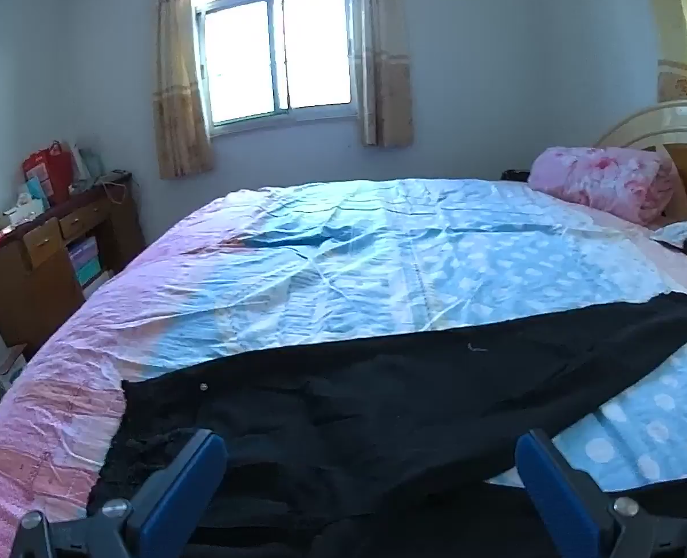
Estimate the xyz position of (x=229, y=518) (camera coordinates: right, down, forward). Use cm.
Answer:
(-9.4, 18.2, 21.6)

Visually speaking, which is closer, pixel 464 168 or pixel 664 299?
pixel 664 299

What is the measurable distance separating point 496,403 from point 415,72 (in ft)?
7.40

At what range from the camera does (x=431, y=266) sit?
610 mm

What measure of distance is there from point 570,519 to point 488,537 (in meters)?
0.19

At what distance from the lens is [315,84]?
2121 millimetres

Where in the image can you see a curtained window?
[279,50]

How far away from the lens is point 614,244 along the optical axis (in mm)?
688

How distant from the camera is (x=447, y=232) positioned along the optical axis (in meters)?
0.79

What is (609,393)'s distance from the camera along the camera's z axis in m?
0.29

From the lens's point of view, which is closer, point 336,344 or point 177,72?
point 336,344

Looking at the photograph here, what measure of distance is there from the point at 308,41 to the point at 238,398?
94.54 inches

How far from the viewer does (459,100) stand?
2044 mm

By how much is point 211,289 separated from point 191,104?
1985mm

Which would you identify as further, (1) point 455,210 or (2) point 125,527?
(1) point 455,210

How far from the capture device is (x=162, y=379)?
13.74 inches

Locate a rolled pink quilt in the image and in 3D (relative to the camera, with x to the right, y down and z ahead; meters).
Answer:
(607, 182), at (0.926, -0.392, 0.961)

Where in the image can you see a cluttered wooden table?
(53, 250)

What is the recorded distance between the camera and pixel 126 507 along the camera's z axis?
0.06 metres

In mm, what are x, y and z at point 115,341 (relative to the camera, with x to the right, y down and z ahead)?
(-337, 78, 429)

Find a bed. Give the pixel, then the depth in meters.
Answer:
(379,250), 0.691 meters
